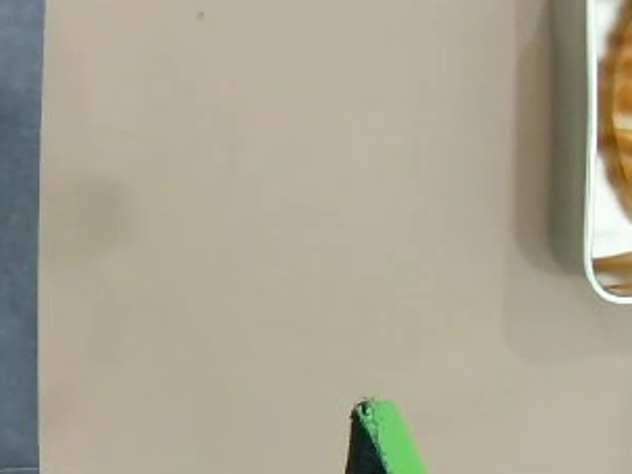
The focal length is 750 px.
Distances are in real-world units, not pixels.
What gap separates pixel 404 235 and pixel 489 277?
0.191 ft

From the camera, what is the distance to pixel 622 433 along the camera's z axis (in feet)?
1.536

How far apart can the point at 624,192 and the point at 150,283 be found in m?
0.275

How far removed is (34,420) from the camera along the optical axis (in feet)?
4.141

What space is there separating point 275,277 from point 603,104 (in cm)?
21.1

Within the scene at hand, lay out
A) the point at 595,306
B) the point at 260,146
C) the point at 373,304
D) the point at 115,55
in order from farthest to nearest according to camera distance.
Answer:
the point at 595,306
the point at 373,304
the point at 260,146
the point at 115,55

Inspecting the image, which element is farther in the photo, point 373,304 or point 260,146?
point 373,304

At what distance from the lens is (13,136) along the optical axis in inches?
44.77

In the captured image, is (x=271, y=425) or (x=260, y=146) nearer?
(x=260, y=146)

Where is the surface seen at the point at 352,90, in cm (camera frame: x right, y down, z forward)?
(2.0, -7.4, 37.9)

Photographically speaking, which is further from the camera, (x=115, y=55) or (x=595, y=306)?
(x=595, y=306)

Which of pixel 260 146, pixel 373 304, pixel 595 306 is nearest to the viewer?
pixel 260 146

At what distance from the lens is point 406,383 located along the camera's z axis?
1.388ft

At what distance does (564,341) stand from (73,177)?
29.8cm

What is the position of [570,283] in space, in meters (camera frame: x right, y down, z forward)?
(0.152, 0.028, 0.432)

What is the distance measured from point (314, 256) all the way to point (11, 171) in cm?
90.8

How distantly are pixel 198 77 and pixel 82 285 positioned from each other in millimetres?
121

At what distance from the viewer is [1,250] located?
117.6cm

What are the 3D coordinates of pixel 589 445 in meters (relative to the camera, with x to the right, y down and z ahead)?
(0.183, 0.135, 0.464)

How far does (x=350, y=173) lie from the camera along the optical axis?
38.9 cm

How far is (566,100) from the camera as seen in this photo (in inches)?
15.95

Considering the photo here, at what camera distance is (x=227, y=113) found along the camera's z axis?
14.49 inches

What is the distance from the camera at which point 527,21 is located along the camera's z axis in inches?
15.43
